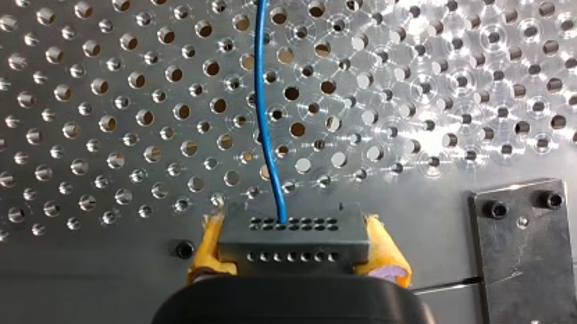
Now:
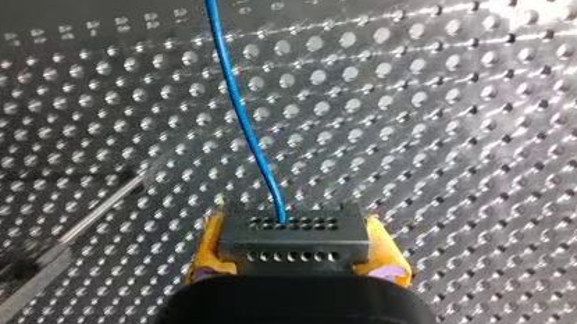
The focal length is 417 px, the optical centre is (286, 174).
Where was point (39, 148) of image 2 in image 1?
out of view
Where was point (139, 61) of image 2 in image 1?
out of view
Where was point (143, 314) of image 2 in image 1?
out of view
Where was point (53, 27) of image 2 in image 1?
out of view
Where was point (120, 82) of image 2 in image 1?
out of view
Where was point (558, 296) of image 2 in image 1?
out of view
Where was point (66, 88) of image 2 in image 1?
out of view
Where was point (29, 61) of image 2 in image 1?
out of view
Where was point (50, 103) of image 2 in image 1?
out of view
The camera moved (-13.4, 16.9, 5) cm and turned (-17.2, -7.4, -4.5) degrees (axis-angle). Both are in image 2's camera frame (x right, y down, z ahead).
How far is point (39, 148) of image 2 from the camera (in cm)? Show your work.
In image 1: out of view, so can't triangulate
Depth by eye ≈ 30.9 cm
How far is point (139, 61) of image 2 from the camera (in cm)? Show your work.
In image 1: out of view, so can't triangulate
Depth by eye ≈ 27.2 cm
